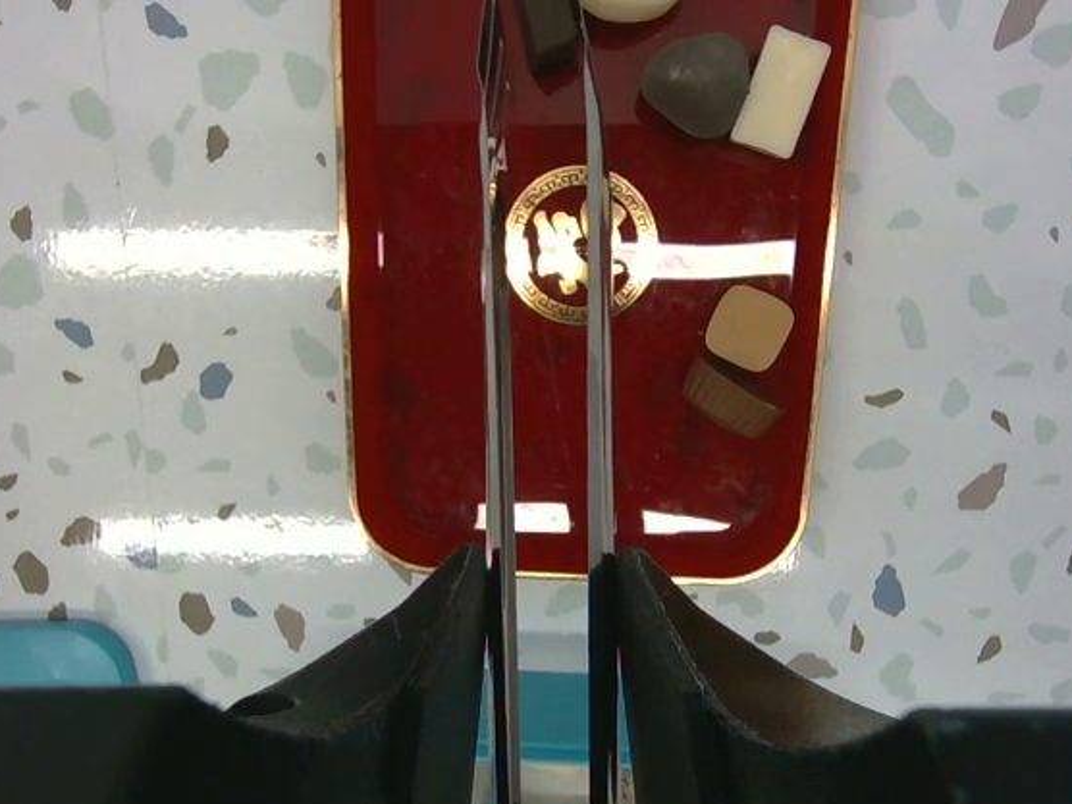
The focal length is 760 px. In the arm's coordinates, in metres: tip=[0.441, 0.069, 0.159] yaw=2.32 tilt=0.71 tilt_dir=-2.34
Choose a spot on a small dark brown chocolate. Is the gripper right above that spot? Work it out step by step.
Small dark brown chocolate: pixel (558, 53)
Where the gripper would land: (572, 458)
Error right in the image ≈ -0.004 m
Error up in the image ≈ 0.139 m
Image right, in the arm's axes = (cos(yaw), sin(yaw)) = (cos(2.32), sin(2.32)) = (-0.681, 0.732)
Image up, in the arm's axes = (-sin(yaw), cos(yaw)) = (-0.732, -0.681)
Move = error right × image right + error up × image up = -0.004 × (-0.681, 0.732) + 0.139 × (-0.732, -0.681) = (-0.099, -0.098) m
Target = tip + move = (0.441, 0.069) + (-0.099, -0.098) = (0.342, -0.029) m
Distance to move = √((-0.099)² + (-0.098)²) = 0.139 m
Lined up (within 0.02 m)? 0.139 ≥ 0.02, so no
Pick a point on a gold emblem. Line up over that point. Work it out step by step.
Gold emblem: pixel (546, 226)
Where the gripper would land: (572, 458)
Error right in the image ≈ -0.009 m
Error up in the image ≈ 0.085 m
Image right, in the arm's axes = (cos(yaw), sin(yaw)) = (cos(2.32), sin(2.32)) = (-0.681, 0.732)
Image up, in the arm's axes = (-sin(yaw), cos(yaw)) = (-0.732, -0.681)
Move = error right × image right + error up × image up = -0.009 × (-0.681, 0.732) + 0.085 × (-0.732, -0.681) = (-0.056, -0.064) m
Target = tip + move = (0.441, 0.069) + (-0.056, -0.064) = (0.385, 0.005) m
Distance to move = √((-0.056)² + (-0.064)²) = 0.085 m
Lined up to begin with (within 0.02 m)? 0.085 ≥ 0.02, so no
